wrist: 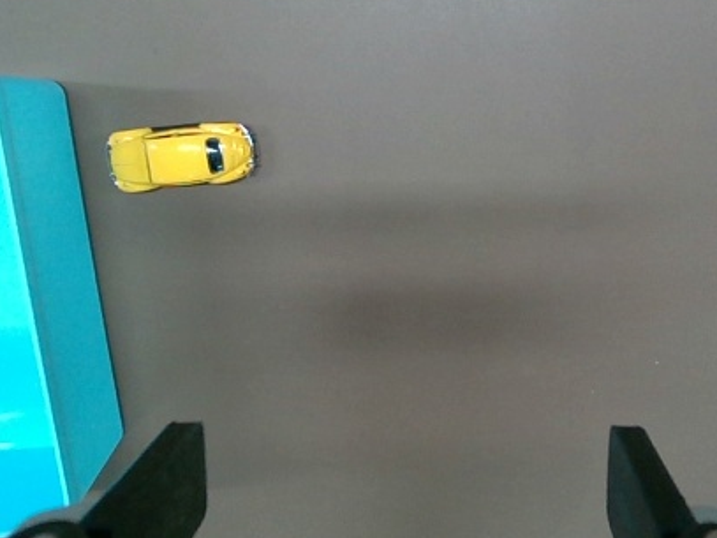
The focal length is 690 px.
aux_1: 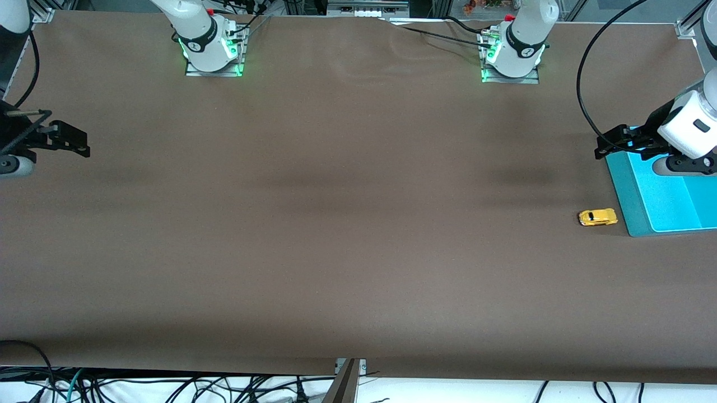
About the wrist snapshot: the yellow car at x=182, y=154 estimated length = 4.2 inches.
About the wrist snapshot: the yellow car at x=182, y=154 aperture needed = 1.7 inches.
